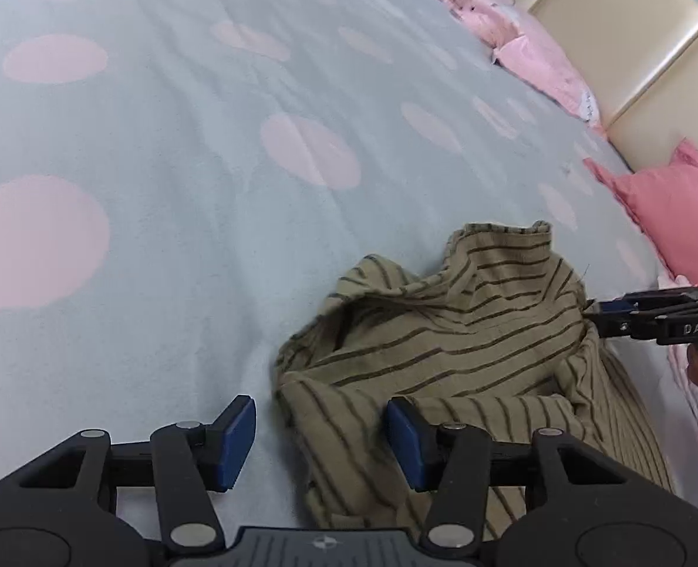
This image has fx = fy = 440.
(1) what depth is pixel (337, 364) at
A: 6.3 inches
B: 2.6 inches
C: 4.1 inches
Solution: A: 6.3 inches
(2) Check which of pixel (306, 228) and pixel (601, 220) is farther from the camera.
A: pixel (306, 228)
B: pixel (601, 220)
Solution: B: pixel (601, 220)
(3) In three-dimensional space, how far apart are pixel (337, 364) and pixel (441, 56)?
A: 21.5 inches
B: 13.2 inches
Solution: A: 21.5 inches
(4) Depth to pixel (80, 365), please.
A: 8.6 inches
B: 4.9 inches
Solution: B: 4.9 inches
